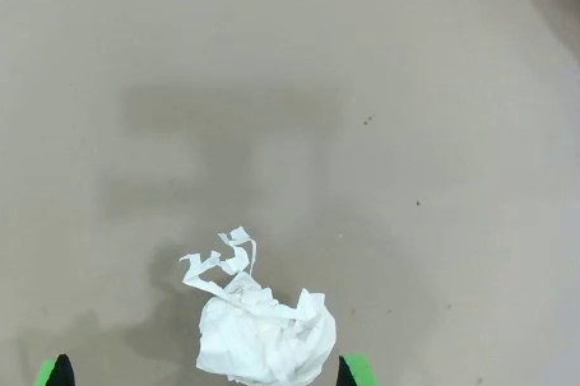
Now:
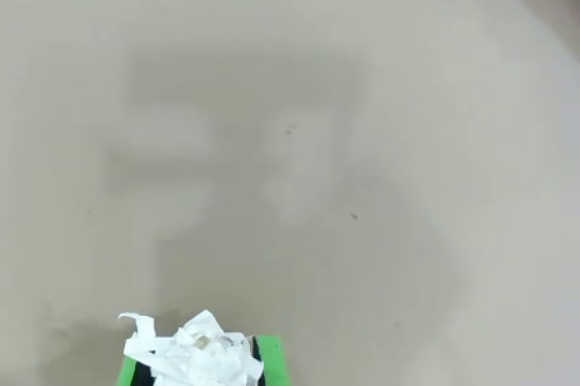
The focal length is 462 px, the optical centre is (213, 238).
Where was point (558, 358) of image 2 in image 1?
[579, 349]
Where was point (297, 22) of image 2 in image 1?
[378, 29]
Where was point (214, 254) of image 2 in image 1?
[296, 229]
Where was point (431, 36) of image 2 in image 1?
[484, 52]
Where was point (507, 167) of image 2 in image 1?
[542, 171]
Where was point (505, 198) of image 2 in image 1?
[540, 197]
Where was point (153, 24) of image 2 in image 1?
[254, 15]
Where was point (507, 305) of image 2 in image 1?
[539, 294]
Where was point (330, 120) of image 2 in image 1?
[402, 116]
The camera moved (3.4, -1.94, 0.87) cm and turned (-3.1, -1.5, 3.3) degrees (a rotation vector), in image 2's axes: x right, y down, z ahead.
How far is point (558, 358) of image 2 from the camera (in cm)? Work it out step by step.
In image 1: (579, 349)
Lens distortion: too large to triangulate
Depth by eye: about 16.7 cm
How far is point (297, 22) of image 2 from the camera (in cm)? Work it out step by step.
In image 1: (378, 29)
Lens distortion: too large to triangulate
Depth by eye: about 14.2 cm
